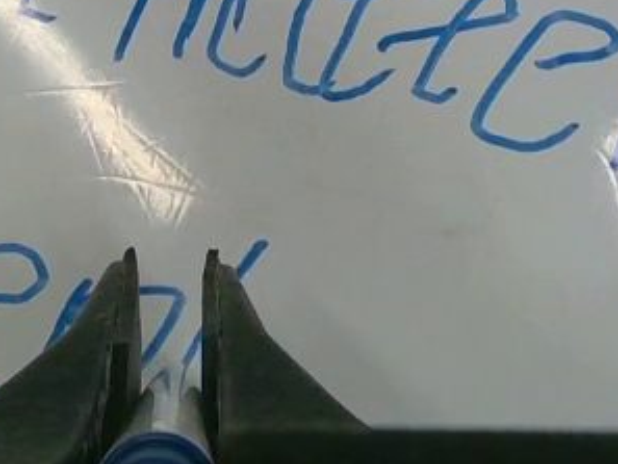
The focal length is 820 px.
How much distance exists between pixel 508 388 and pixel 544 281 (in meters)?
0.03

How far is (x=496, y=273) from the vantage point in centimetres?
19.4

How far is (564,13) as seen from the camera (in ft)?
0.64

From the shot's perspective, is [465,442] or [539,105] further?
[539,105]

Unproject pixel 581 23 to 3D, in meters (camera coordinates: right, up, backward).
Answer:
(0.063, 0.049, -0.195)

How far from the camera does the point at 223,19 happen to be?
0.20 m

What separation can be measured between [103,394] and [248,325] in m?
0.03

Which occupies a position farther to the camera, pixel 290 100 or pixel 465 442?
pixel 290 100

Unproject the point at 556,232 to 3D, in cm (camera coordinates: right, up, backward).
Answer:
(5.6, 0.0, -19.4)

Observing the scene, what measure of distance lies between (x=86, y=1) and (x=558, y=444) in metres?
0.18

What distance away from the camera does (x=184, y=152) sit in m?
0.19

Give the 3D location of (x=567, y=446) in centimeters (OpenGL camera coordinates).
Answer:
(1.2, -1.0, -4.0)

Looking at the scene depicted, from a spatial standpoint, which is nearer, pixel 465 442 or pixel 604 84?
pixel 465 442

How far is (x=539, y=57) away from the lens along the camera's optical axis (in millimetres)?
194

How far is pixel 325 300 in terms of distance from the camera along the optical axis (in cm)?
19.4

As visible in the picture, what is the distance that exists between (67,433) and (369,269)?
0.12 m

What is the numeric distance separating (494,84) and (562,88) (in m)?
0.02

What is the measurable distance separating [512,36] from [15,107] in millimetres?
121

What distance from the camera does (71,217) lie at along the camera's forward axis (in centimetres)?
19.4

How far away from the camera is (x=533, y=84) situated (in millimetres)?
194

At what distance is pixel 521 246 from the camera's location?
0.19 metres
